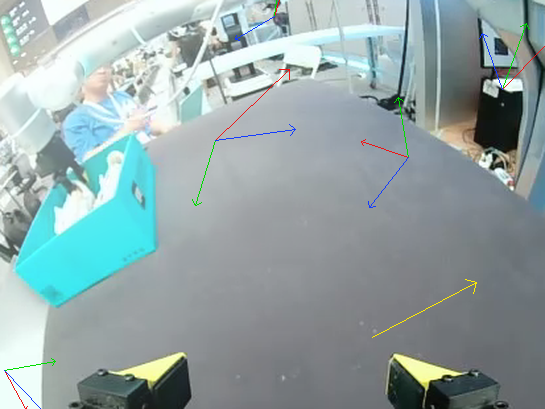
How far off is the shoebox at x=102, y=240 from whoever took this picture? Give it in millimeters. About 432 millimeters.
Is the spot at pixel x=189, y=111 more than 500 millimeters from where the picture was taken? Yes.
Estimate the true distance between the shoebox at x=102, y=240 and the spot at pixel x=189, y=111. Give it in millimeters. About 920 millimeters.
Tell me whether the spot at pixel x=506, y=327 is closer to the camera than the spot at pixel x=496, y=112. Yes.
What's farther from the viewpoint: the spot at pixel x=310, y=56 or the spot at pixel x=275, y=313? The spot at pixel x=310, y=56.
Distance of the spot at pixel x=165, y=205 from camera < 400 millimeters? No.
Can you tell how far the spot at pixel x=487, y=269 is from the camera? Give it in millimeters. About 292 millimeters.
